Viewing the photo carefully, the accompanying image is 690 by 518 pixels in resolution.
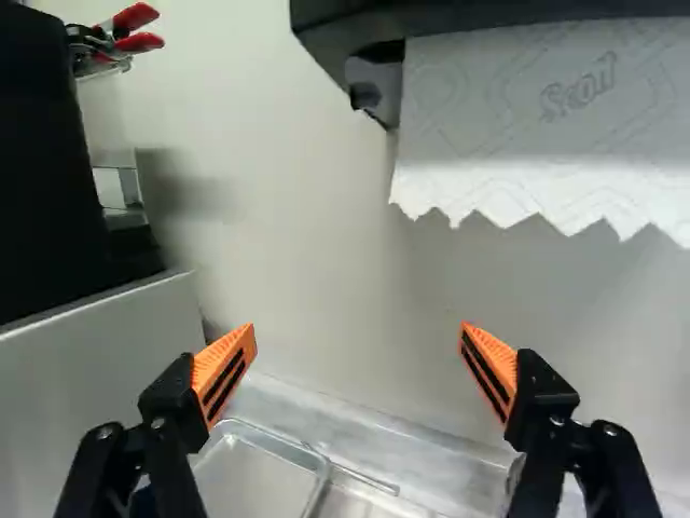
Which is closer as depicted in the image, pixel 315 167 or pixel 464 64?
pixel 464 64

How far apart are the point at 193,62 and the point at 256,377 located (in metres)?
0.532

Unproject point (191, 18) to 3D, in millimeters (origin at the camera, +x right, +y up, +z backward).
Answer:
(-230, 354, -352)

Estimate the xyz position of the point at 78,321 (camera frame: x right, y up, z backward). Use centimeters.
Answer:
(-30.0, -5.6, -27.3)

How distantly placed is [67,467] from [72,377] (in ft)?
0.350

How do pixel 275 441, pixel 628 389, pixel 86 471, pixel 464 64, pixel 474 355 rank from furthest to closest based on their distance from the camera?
pixel 275 441, pixel 628 389, pixel 474 355, pixel 464 64, pixel 86 471

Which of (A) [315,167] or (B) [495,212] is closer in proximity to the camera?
(B) [495,212]

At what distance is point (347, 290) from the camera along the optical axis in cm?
38.6

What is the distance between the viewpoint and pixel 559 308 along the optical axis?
0.962 feet

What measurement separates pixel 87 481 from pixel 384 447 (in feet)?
1.369

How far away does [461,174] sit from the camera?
124 millimetres

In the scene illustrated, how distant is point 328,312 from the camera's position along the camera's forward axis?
1.345ft

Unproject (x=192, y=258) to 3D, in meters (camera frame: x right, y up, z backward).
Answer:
(-0.305, 0.021, -0.484)

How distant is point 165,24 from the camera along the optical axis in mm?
368

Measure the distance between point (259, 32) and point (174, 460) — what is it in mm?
445

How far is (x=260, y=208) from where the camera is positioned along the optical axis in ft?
1.310

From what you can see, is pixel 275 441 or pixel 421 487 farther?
pixel 275 441

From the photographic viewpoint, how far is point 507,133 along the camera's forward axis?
119mm

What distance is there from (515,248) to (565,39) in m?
0.220

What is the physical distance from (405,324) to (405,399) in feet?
0.435

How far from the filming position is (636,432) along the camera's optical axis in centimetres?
30.1

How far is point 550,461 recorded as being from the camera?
89 millimetres

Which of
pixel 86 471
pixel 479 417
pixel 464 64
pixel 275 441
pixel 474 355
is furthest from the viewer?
pixel 275 441
